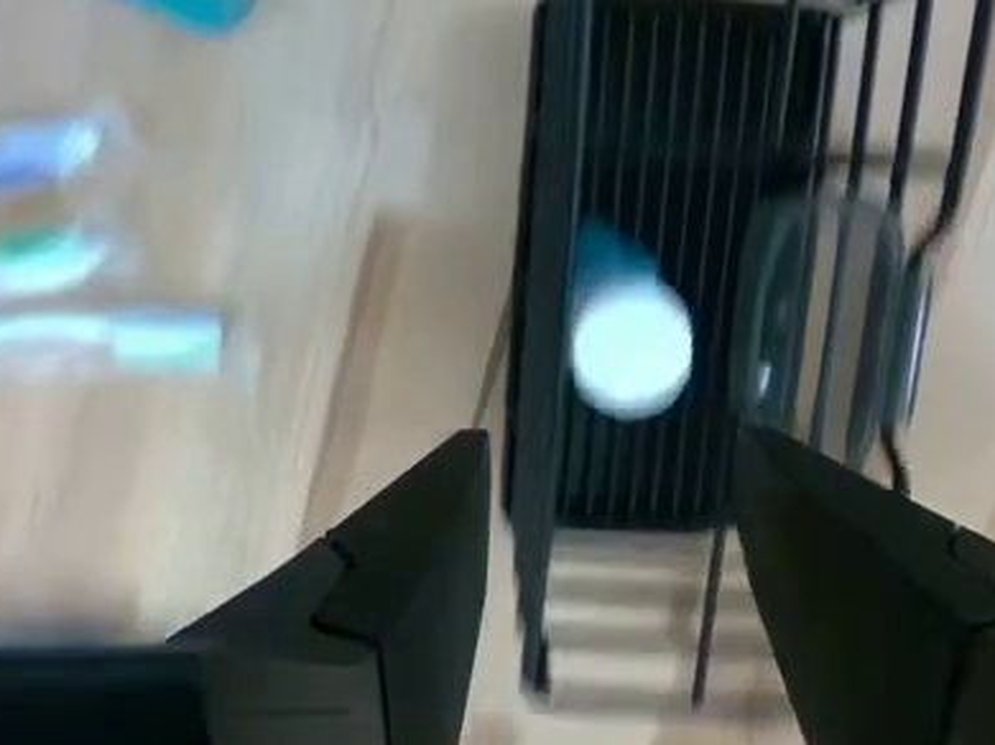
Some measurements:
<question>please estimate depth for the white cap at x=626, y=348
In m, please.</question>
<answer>0.153 metres.</answer>
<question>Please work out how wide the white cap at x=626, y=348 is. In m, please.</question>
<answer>0.023 metres.</answer>
